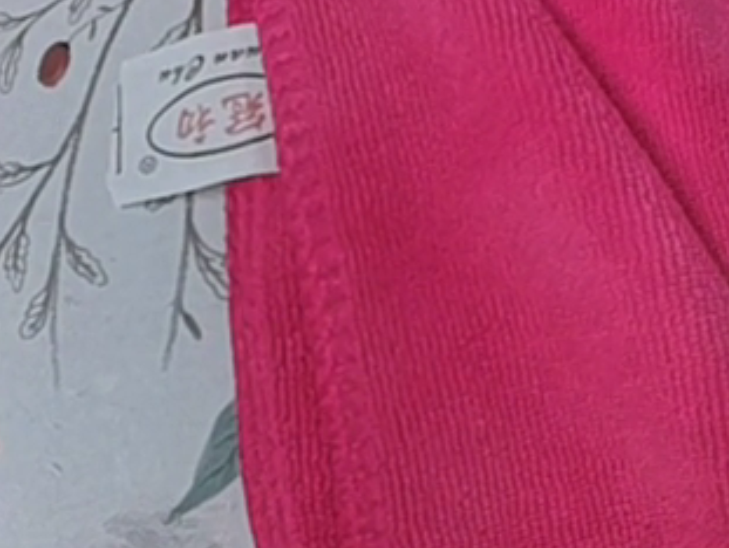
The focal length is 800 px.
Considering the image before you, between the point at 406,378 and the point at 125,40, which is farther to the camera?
the point at 125,40

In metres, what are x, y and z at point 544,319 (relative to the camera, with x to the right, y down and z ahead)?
(0.022, 0.006, 0.097)

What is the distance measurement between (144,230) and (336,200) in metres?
0.029

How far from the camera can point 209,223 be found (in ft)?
0.367

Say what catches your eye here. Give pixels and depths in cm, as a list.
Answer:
- white tag [193,127]: 11.5 cm

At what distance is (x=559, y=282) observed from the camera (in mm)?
97

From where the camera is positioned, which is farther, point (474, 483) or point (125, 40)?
point (125, 40)

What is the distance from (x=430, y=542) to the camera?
93mm

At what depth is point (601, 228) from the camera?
0.317 ft

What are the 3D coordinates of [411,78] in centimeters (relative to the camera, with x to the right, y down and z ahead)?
(0.6, -2.7, 10.7)

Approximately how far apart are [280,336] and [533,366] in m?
0.033

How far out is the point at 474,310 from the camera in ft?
0.325

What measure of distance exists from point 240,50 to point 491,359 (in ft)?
0.194

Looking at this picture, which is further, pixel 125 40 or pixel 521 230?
pixel 125 40

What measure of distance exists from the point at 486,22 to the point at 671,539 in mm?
72

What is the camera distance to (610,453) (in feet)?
0.304

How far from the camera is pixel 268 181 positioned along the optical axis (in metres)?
0.110

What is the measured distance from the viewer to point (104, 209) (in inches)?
4.47
